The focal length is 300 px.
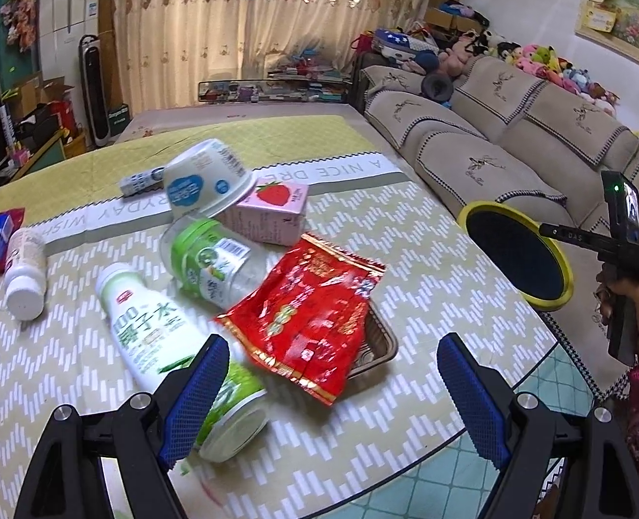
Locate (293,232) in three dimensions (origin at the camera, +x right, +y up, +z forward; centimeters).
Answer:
(-2.3, 2.4, 25.8)

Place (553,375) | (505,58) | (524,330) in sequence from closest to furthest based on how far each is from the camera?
(553,375)
(524,330)
(505,58)

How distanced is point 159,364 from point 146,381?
0.038 feet

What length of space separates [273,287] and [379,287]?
0.10m

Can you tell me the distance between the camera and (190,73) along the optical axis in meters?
2.14

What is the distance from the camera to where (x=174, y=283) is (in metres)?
0.23

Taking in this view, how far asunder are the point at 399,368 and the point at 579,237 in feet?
0.88

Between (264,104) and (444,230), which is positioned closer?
(444,230)

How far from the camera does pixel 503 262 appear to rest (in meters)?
0.52

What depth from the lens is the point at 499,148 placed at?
4.293 ft

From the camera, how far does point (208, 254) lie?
0.19 meters

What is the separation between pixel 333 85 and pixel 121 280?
2597 mm

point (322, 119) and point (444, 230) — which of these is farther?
point (322, 119)

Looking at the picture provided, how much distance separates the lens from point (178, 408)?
0.233ft

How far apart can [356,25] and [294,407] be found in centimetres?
298.1

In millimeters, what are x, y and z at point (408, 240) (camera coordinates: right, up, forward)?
(92, 20, 302)

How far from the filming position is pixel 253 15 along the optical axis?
76.84 inches

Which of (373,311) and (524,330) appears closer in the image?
(373,311)

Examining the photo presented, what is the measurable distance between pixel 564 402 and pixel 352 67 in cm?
282.7

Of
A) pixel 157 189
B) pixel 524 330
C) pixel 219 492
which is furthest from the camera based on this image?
pixel 157 189

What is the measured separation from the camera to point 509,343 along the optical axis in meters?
0.22

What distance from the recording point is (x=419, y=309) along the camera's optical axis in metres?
0.24

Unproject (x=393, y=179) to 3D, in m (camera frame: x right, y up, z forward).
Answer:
(0.098, 0.107, 0.383)
